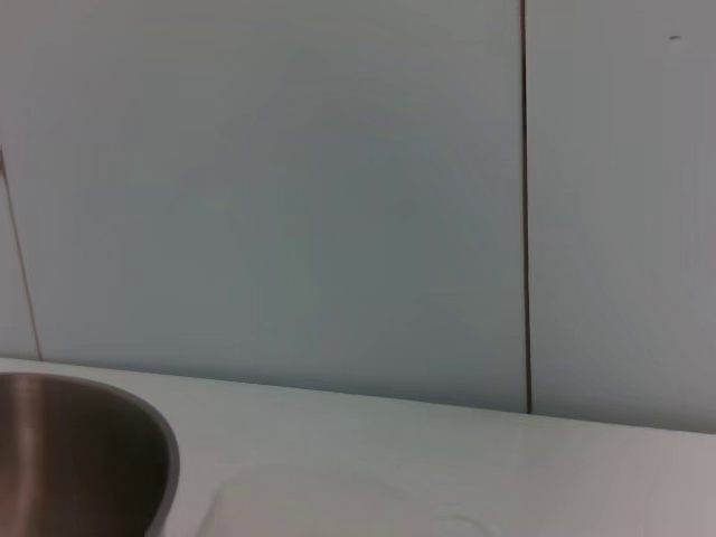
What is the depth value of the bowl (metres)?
about 0.253 m
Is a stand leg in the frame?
no
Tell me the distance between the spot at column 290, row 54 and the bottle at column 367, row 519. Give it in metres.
I can't see the bottle here.
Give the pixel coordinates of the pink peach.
I don't see the pink peach anywhere in the frame.
